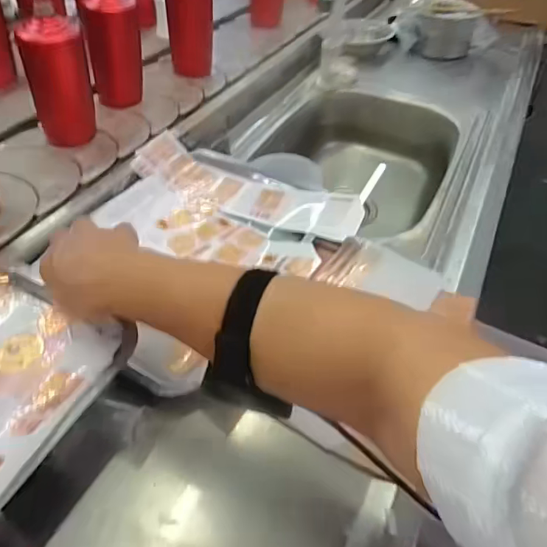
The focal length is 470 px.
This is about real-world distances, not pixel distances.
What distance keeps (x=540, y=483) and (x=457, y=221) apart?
50.1cm

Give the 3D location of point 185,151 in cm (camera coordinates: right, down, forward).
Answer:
(-13.2, -18.6, 68.6)

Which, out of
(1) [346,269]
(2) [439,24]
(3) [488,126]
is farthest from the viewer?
(2) [439,24]

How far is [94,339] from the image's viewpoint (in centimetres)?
43.4

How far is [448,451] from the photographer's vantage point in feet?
0.69

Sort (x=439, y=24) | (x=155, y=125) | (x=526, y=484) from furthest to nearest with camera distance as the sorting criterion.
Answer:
(x=439, y=24) > (x=155, y=125) > (x=526, y=484)

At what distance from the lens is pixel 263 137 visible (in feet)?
2.54

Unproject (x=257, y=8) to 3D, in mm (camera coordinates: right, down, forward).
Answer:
(-37, -610, 1019)

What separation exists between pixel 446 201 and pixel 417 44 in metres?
0.54

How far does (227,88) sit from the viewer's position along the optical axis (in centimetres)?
83.3

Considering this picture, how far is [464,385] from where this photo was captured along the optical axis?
0.22m

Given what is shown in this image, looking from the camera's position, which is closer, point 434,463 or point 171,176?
point 434,463

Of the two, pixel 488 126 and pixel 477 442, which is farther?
pixel 488 126

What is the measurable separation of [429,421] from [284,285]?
115 mm

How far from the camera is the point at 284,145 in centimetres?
84.0

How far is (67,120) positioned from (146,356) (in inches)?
15.54

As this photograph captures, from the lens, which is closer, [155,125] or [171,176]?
[171,176]

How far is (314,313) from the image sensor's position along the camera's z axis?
290 millimetres

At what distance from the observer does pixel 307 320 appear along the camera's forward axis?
0.29 m

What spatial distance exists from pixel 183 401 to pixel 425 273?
305mm

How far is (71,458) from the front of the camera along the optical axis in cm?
40.7

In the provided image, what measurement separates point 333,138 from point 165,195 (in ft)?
1.38

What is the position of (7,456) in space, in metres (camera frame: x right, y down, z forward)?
(-0.192, 0.129, 0.350)
